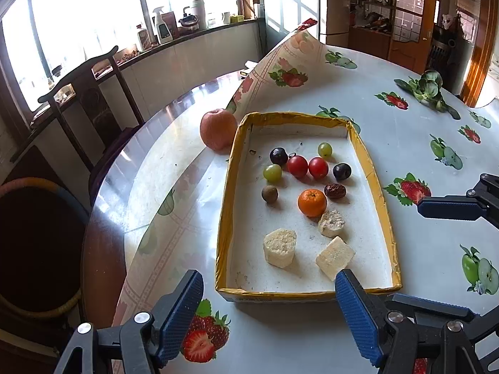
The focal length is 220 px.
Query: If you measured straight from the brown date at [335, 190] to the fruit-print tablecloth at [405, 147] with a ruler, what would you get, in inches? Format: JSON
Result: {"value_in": 8.4}
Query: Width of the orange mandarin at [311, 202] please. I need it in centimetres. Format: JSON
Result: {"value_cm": 3.5}
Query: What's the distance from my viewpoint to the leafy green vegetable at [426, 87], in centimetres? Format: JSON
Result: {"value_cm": 41.8}
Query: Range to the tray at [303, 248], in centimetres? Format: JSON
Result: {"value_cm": 25.0}
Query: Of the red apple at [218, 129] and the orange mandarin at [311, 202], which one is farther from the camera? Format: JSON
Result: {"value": "red apple"}
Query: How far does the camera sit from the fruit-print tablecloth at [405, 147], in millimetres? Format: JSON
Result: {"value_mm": 350}
